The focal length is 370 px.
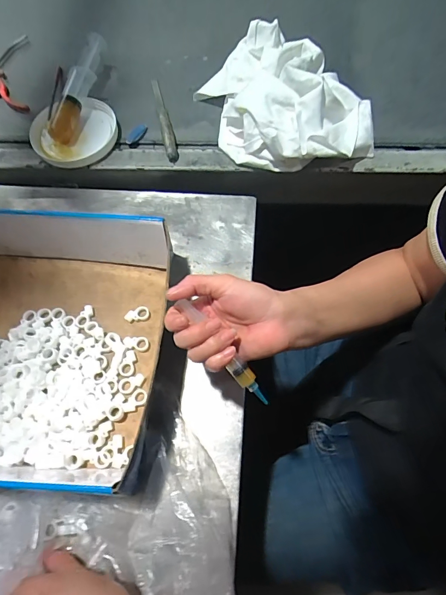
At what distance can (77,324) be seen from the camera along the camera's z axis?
0.468 meters

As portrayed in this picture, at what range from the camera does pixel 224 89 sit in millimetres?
575

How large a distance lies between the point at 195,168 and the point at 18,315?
0.322m

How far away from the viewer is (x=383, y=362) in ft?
1.479

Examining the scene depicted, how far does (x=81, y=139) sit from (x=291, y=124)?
1.045 ft

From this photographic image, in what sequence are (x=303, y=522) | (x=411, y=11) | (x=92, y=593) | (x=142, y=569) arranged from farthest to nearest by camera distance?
(x=411, y=11), (x=303, y=522), (x=142, y=569), (x=92, y=593)

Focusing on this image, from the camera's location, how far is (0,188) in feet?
1.944

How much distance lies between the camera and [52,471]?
0.383 meters

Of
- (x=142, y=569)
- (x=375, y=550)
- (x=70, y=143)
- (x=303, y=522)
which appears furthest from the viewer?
(x=70, y=143)

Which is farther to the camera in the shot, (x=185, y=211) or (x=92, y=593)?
(x=185, y=211)

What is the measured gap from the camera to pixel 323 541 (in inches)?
19.12

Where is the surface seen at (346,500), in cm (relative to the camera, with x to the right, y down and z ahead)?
(16.0, 26.4, 48.0)

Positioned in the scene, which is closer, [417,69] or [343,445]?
[343,445]

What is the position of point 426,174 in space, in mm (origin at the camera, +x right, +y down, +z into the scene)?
(295, -178, 536)

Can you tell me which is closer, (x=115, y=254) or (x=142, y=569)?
(x=142, y=569)

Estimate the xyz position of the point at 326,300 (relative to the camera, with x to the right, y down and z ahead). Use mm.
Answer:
(103, 3, 368)

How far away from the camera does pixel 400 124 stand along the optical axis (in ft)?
1.892

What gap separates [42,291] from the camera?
1.633ft

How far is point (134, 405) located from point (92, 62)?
566 mm

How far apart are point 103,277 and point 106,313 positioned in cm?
5.5

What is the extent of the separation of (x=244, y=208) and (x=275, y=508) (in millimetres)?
432

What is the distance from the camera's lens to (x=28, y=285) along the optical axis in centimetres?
49.9
